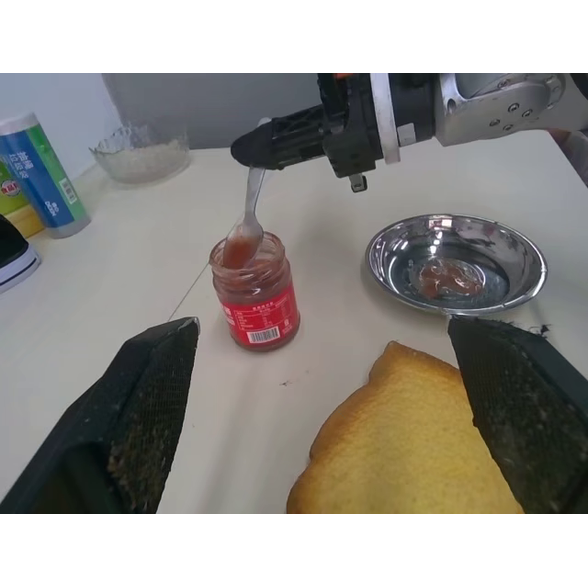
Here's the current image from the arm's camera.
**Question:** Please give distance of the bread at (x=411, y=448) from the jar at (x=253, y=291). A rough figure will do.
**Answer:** About 13cm.

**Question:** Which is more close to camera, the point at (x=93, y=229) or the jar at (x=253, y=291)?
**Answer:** The jar at (x=253, y=291).

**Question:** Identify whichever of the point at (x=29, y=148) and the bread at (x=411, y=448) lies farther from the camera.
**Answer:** The point at (x=29, y=148).

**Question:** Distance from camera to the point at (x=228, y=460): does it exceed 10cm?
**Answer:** Yep.

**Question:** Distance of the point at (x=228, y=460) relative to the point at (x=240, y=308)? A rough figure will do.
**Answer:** About 9cm.

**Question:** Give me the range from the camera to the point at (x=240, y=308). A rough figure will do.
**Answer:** About 24cm.

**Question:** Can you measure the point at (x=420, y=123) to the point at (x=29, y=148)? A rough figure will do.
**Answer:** About 42cm.

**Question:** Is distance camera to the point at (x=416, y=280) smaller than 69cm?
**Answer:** Yep.

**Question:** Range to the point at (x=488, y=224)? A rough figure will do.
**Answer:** About 31cm.

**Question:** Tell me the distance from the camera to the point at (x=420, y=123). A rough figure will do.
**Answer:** About 21cm.

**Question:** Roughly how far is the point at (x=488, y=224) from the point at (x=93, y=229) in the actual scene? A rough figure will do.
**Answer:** About 47cm.

